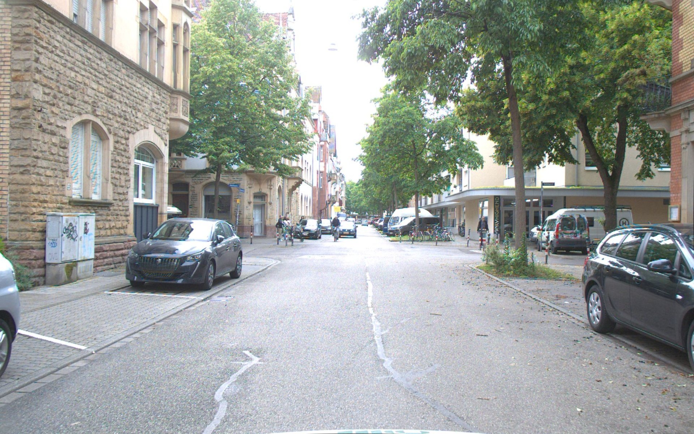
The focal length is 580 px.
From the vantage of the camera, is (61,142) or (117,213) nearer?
(61,142)

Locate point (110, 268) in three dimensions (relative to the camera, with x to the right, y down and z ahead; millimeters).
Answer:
(-6121, 1315, 14747)

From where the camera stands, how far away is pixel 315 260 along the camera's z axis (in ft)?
70.4

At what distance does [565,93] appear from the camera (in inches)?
937

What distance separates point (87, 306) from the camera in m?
9.59

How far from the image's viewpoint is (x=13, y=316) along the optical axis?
555cm

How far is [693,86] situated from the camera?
15.1 meters

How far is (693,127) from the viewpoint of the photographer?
15.1 meters

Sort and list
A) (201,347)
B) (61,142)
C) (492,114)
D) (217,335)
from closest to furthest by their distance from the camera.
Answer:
1. (201,347)
2. (217,335)
3. (61,142)
4. (492,114)

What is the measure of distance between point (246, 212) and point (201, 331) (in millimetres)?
33868

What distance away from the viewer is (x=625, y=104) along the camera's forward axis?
2766 cm

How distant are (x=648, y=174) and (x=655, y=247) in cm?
2836

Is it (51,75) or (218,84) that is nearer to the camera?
(51,75)

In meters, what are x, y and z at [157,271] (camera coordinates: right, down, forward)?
(-3.91, 1.11, 11.67)

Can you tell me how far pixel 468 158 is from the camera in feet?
136

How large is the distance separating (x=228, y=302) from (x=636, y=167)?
33.5 metres

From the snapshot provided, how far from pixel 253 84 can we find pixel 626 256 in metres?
24.7

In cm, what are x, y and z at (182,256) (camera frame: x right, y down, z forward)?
(-346, 84, 1188)

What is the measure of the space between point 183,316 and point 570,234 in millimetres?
21287

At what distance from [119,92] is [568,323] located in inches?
489

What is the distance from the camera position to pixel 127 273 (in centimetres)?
1438

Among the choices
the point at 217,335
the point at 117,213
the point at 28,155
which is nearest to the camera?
the point at 217,335

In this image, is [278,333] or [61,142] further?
[61,142]
